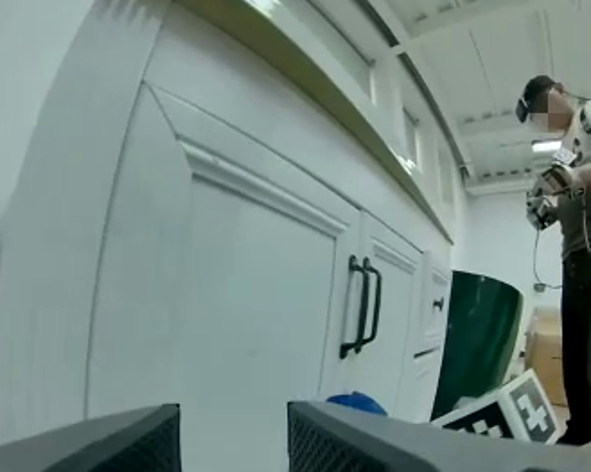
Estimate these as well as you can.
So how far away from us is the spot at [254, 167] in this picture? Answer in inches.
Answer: 8.8 inches
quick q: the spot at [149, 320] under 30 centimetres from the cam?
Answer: yes
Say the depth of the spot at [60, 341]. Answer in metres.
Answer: 0.101 metres
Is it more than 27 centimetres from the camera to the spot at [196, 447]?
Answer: no
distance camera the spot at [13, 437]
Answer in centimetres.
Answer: 6.8 centimetres
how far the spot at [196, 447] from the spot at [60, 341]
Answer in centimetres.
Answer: 13.4 centimetres
